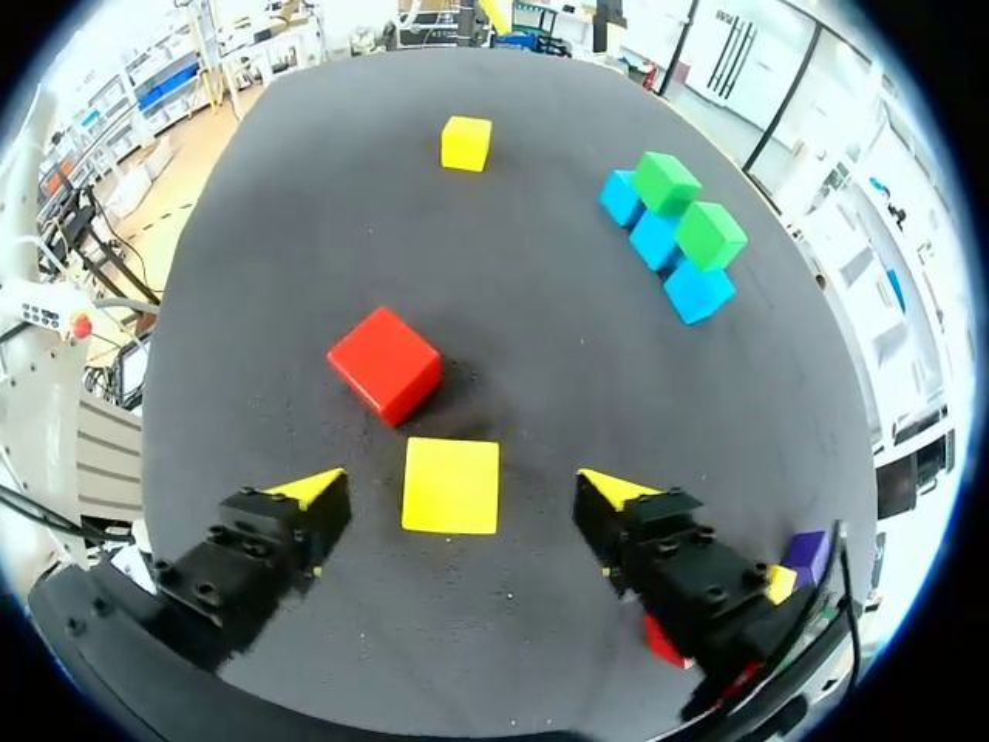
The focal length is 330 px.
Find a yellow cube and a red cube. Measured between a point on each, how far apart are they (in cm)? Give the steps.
Yellow cube: pixel (448, 484), depth ≈ 9.3 cm
Red cube: pixel (384, 364), depth ≈ 10.9 cm
Gap across the image ≈ 4.3 cm
Depth gap = 10.9 - 9.3 = 1.6 cm
Total distance = sqrt(gap across the image^2 + depth gap^2) = sqrt(4.3^2 + 1.6^2) = 4.6 cm
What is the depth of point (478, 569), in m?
0.109
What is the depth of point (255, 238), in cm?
16.6
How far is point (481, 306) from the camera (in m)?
0.156
